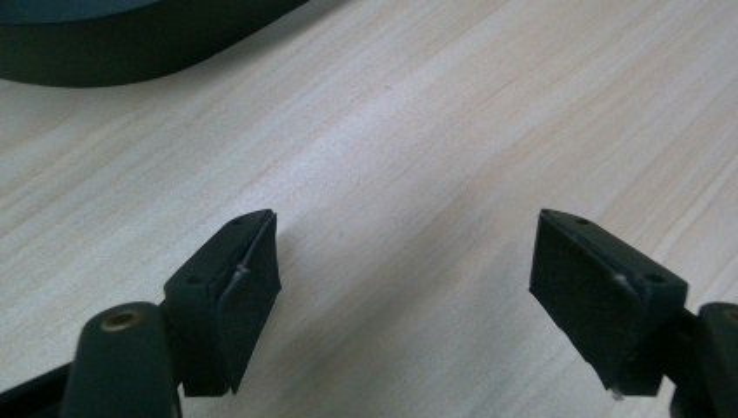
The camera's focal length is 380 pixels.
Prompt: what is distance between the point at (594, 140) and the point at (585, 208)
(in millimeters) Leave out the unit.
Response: 27

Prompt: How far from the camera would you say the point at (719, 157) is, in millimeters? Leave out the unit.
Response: 151

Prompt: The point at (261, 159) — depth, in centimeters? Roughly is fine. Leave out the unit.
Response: 12

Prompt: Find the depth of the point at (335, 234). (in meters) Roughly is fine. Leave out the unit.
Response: 0.12

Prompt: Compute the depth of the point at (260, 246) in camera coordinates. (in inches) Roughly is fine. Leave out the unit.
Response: 3

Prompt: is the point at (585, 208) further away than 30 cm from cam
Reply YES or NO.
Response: NO

